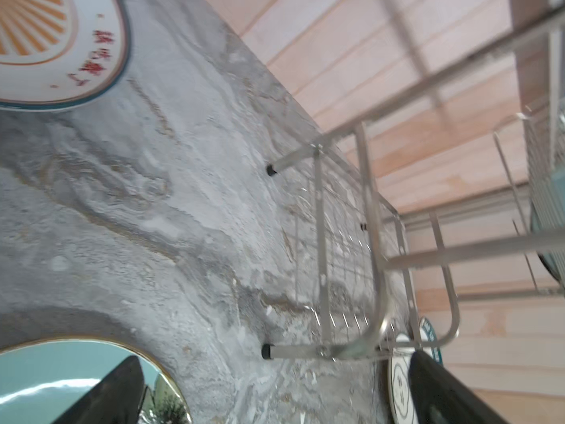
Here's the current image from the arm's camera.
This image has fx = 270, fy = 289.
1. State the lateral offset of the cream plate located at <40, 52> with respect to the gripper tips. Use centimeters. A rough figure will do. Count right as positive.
-18
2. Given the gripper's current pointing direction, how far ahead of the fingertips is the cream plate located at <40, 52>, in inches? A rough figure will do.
7
